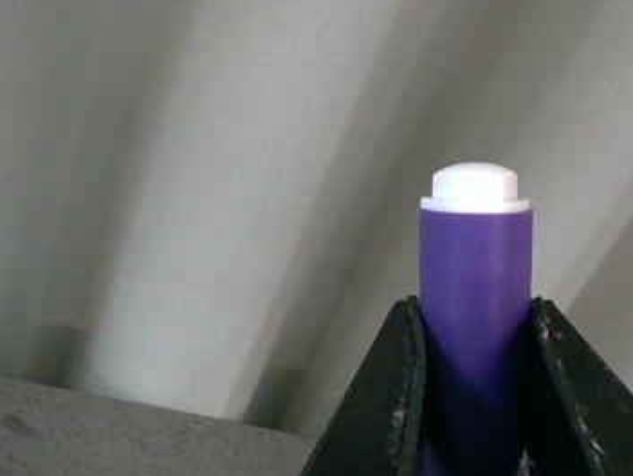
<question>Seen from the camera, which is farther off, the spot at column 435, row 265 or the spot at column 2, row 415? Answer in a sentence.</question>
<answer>The more distant is the spot at column 2, row 415.</answer>
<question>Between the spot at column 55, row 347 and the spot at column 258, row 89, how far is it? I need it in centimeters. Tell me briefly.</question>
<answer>Just about 20.5cm.</answer>
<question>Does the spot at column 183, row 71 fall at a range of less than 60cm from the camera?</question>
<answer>yep</answer>
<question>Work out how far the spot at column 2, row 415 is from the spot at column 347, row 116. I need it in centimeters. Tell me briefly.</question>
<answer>Approximately 22.6cm.</answer>
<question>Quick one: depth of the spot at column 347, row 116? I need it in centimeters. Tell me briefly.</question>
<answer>Depth: 28.6cm.</answer>
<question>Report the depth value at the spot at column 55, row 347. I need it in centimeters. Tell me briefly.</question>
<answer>41.0cm or so.</answer>
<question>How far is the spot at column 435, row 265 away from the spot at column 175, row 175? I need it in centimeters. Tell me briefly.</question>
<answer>24.9cm</answer>
